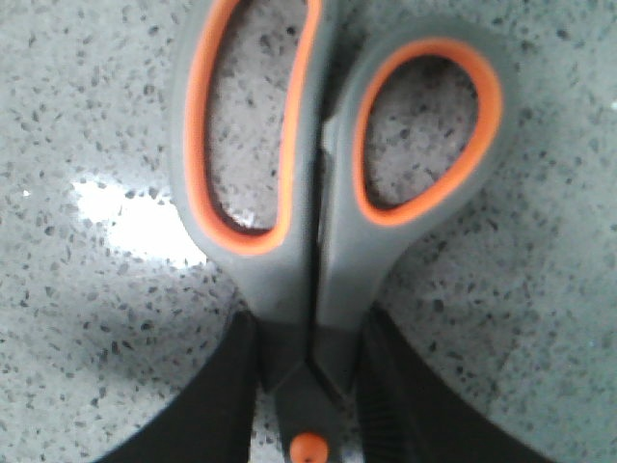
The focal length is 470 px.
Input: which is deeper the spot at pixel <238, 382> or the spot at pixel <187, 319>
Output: The spot at pixel <187, 319>.
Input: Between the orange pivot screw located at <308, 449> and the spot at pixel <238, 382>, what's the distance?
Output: 38 mm.
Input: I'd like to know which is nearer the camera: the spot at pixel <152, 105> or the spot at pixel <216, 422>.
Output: The spot at pixel <216, 422>.
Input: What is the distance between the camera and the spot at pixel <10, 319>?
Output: 108 mm.
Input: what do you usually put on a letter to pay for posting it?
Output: a postage stamp
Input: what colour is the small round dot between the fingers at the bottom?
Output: orange
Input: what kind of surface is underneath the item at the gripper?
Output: a speckled, shiny stone-like surface
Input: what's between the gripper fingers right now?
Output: a pair of scissors
